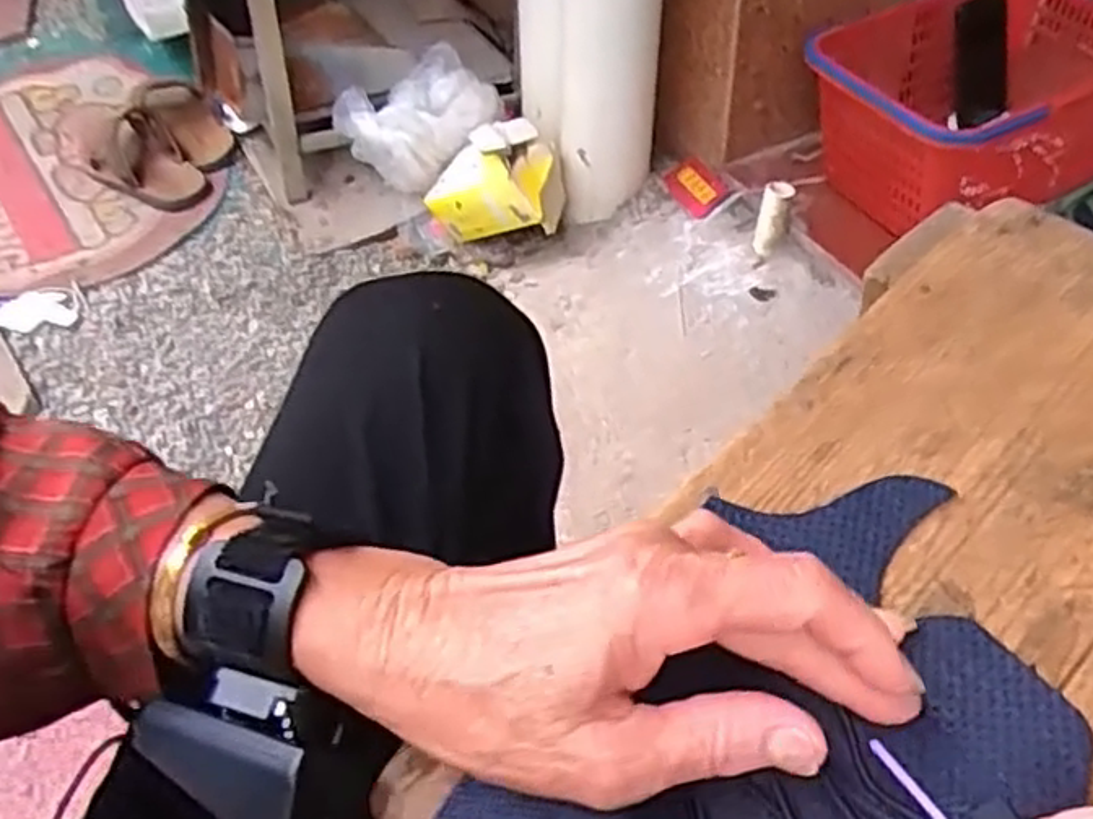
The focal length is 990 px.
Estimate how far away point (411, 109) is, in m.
1.159
